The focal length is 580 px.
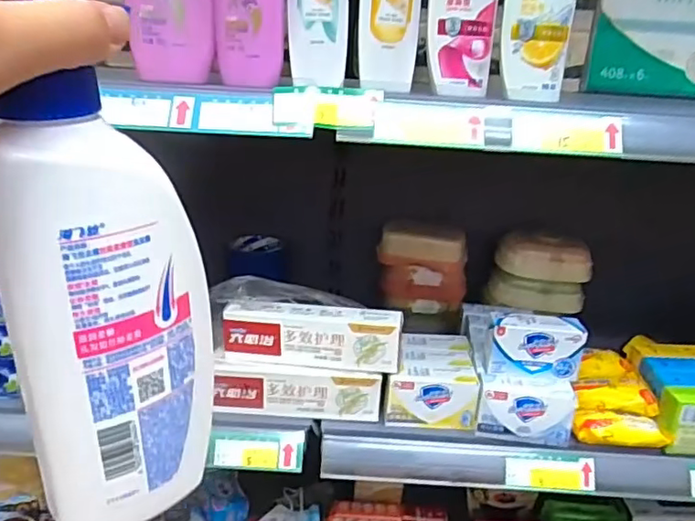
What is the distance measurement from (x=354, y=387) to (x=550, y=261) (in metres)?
0.361

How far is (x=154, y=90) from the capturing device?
0.504 metres

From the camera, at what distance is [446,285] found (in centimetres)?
85.5

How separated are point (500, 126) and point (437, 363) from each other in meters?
0.293

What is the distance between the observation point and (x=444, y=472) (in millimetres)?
635

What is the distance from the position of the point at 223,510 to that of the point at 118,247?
77.6 cm

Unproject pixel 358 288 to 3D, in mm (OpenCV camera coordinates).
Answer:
(19, 46, 965)

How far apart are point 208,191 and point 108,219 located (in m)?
0.657

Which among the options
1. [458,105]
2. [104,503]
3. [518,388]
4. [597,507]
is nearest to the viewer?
[104,503]

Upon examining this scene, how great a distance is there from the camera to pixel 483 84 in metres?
0.530

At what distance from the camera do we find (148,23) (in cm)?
50.7

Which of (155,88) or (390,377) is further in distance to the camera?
(390,377)

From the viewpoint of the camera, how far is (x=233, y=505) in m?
0.903

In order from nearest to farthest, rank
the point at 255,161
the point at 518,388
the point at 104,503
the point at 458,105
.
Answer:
the point at 104,503 < the point at 458,105 < the point at 518,388 < the point at 255,161

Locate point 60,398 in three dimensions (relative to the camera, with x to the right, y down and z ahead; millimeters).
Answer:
(-116, 56, 236)

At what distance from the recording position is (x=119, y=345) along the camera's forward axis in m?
0.237

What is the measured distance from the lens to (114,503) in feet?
0.855

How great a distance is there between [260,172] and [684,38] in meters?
0.566

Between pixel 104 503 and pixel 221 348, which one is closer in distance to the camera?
pixel 104 503

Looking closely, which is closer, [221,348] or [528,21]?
[528,21]

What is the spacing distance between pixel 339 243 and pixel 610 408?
47.1 cm

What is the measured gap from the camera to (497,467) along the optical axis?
2.066ft

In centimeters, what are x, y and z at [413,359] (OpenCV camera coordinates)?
(7.7, 11.5, 67.3)
